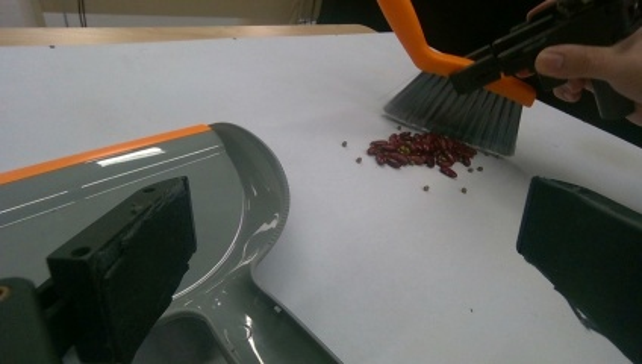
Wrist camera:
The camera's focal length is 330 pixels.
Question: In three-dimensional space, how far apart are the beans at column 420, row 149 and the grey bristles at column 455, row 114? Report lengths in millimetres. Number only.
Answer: 81

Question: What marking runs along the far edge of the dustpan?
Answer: An orange stripe

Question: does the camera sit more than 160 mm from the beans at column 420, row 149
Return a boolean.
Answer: true

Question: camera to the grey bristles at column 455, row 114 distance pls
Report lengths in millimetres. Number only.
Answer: 360

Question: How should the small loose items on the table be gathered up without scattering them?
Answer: Sweep them gently and slowly with the brush so they don't roll away.

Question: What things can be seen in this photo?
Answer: A grey dustpan, a brush with an orange handle, a pile of dark red beans, a white tabletop, a person's hand and dark gripper parts.

